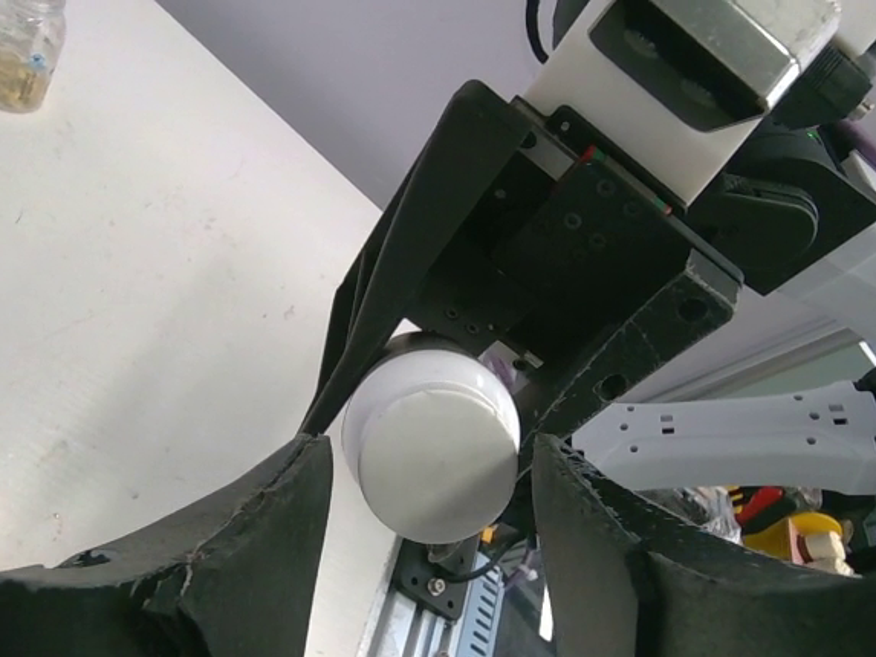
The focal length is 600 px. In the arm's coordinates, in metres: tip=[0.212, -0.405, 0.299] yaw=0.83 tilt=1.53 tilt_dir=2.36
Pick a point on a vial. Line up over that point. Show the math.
Vial: at (11, 45)
Where the gripper would land: (429, 445)
Offset right in the picture ~ -0.175 m
Offset up in the picture ~ 0.311 m
Picture right, in the arm's axes = (cos(yaw), sin(yaw)) = (cos(0.83), sin(0.83)) = (0.675, 0.738)
Picture up, in the arm's axes = (-sin(yaw), cos(yaw)) = (-0.738, 0.675)
Move = offset right * picture right + offset up * picture up = -0.175 * (0.675, 0.738) + 0.311 * (-0.738, 0.675) = (-0.348, 0.081) m
Target = tip + move = (0.212, -0.405) + (-0.348, 0.081) = (-0.136, -0.324) m
Distance to move = sqrt((-0.348)**2 + 0.081**2) = 0.357 m
Lined up already (within 0.02 m)? 0.357 >= 0.02, so no
